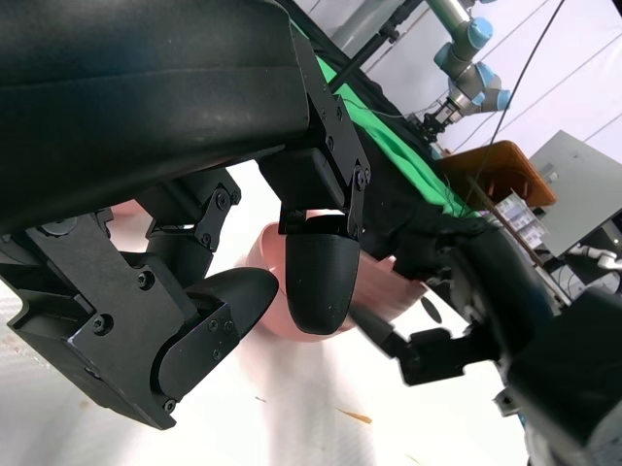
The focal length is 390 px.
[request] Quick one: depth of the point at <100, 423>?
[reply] 19.6 centimetres
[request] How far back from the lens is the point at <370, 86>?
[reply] 120.7 centimetres
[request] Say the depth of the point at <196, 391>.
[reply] 24.7 centimetres
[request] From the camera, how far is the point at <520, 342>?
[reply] 20.5 centimetres
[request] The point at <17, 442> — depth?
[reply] 16.9 centimetres
